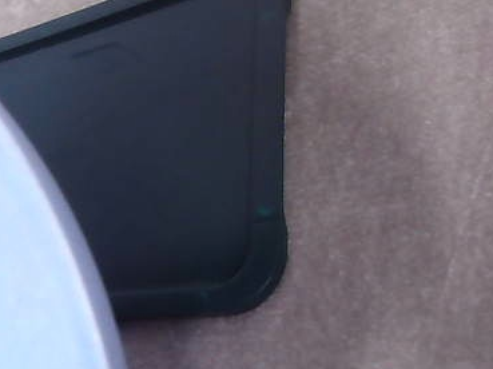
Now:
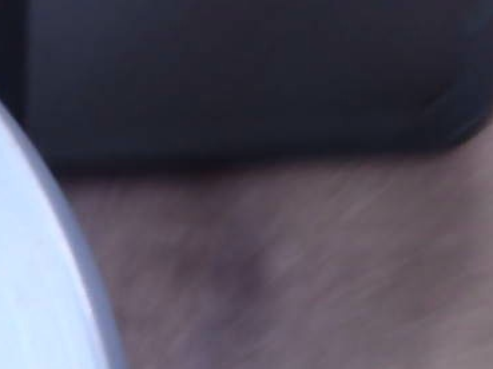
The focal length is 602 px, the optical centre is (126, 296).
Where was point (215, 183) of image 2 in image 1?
hidden
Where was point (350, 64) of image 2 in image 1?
[176, 251]
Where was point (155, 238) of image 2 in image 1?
out of view
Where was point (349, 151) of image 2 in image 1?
[179, 314]
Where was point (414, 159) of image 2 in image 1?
[224, 320]
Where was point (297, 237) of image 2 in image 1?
out of view
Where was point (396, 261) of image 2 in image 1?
out of view
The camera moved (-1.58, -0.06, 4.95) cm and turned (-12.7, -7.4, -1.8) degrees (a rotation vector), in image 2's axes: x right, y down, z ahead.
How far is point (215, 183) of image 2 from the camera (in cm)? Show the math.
Same point in image 1: hidden, so can't triangulate
Depth ~ 22.5 cm
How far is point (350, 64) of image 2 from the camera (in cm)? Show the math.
Same point in image 1: (176, 251)
Lens distortion: small
With the camera's turn undone = (176, 251) rotated by (12.7, 7.4, 1.8) degrees = (263, 113)
Shift in x = 263 - 350 = -87 px
Pixels from centre = 263 - 126 = 137 px
Depth = (focal length * move right - pixels from centre * move ahead) / shift = (602 * (-1.58) - 137 * 4.95) / (-87) = (-951.16 - 678.15) / (-87) = -1629.31 / (-87) = 18.7 cm
